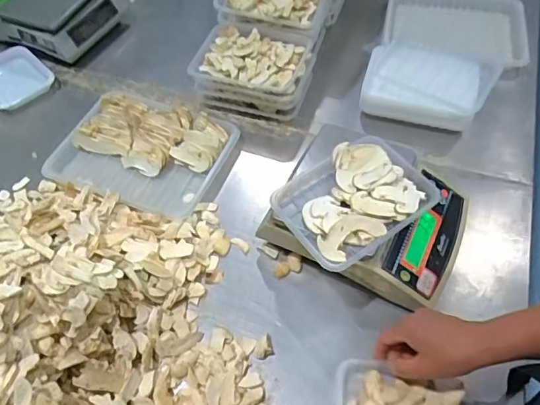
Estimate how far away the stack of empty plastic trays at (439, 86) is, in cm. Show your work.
Opposite edges: (365, 74), (487, 97)
Physical size: about 21.4 cm
Apparent size = sqrt((487 - 365)^2 + (97 - 74)^2) = 124 px
Focal length: about 470 px
Distance = focal length * physical size / apparent size = 470 * 21.4 / 124 = 81.1 cm
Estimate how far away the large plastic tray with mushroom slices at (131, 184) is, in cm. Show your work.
Opposite edges: (69, 133), (227, 177)
Physical size: about 26.5 cm
Apparent size = sqrt((227 - 69)^2 + (177 - 133)^2) = 164 px
Distance = focal length * physical size / apparent size = 470 * 26.5 / 164 = 75.9 cm
